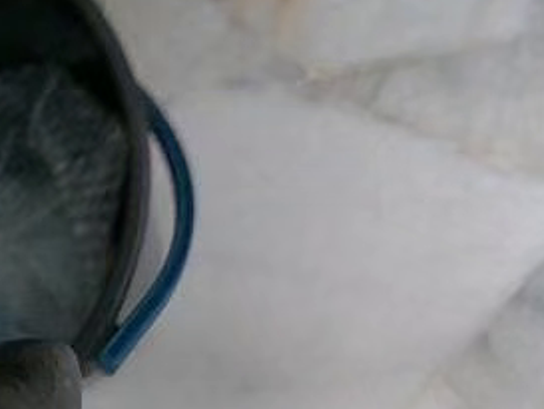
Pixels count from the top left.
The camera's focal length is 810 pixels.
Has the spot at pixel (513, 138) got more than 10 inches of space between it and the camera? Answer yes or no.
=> Yes
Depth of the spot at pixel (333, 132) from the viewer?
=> Roughly 26.1 inches
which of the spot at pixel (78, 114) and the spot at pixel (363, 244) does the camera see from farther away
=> The spot at pixel (363, 244)
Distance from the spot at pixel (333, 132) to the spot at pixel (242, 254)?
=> Roughly 4.9 inches
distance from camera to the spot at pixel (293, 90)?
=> Roughly 26.4 inches
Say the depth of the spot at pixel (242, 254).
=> Roughly 25.3 inches
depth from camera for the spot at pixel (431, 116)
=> Roughly 26.2 inches
